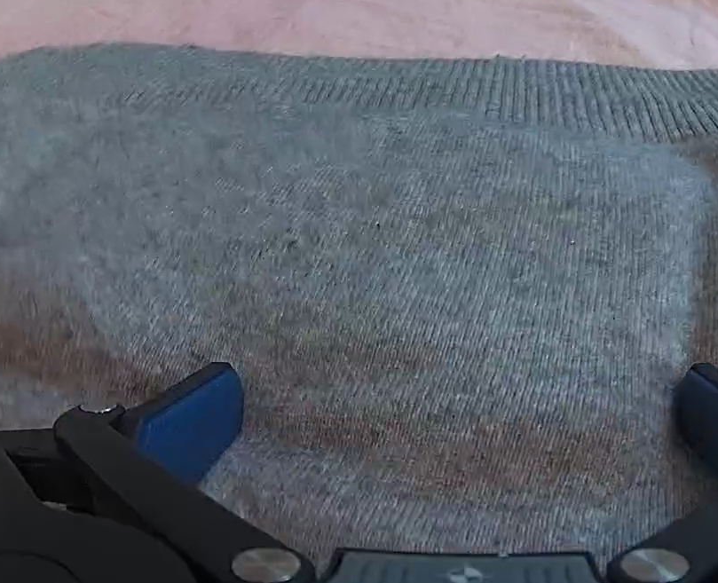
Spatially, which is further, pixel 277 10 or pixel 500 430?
pixel 277 10

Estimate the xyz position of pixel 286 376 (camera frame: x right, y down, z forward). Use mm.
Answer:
(-16, 18, 141)

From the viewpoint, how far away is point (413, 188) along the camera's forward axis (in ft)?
0.58

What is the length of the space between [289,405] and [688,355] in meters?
0.09

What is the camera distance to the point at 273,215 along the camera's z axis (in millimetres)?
188

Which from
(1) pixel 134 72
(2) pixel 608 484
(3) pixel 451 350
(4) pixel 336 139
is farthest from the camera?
(1) pixel 134 72

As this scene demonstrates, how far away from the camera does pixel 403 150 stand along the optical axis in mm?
190

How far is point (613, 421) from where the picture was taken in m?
0.12

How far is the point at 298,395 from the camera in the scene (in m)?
0.14

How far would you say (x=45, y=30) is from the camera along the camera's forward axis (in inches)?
15.88

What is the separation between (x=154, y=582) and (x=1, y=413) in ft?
0.38

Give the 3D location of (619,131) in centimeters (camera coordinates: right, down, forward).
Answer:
(8.1, -5.0, 19.1)

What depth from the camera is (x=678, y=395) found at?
0.397 ft

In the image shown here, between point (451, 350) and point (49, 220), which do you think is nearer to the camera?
point (451, 350)

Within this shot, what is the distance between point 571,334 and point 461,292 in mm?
27

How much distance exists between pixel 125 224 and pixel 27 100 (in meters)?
0.14

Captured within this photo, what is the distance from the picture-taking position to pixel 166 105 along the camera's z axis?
0.26m

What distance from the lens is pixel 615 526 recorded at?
0.11 m

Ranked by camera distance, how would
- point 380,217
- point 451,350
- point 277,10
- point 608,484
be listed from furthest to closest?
1. point 277,10
2. point 380,217
3. point 451,350
4. point 608,484

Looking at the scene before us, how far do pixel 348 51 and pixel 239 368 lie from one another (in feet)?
0.68

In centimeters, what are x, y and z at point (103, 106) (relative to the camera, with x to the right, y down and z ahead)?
(-11.6, -7.8, 27.0)

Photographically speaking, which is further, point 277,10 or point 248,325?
point 277,10

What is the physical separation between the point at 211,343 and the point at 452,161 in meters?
0.08
